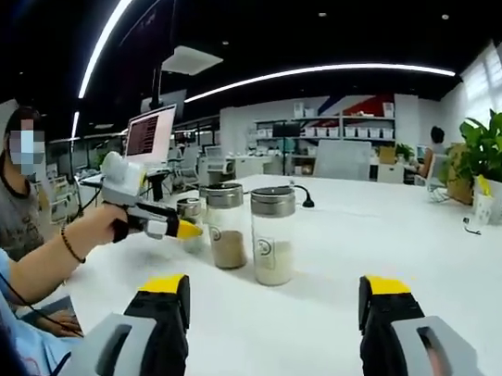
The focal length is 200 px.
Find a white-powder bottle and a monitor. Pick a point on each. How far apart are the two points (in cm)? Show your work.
White-powder bottle: pixel (273, 237), depth ≈ 22.3 cm
Monitor: pixel (151, 131), depth ≈ 64.3 cm
Difference across the image ≈ 57.5 cm
Depth difference = 64.3 - 22.3 = 42.0 cm
Straight-line distance = √(difference across the image² + depth difference²) = √(57.5² + 42.0²) = 71.2 cm
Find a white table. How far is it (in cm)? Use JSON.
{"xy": [315, 339], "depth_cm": 14.7}
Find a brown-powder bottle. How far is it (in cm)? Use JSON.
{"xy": [225, 228], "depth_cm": 25.9}
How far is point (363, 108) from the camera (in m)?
4.473
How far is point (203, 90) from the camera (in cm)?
416.2
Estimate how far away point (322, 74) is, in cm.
441.1
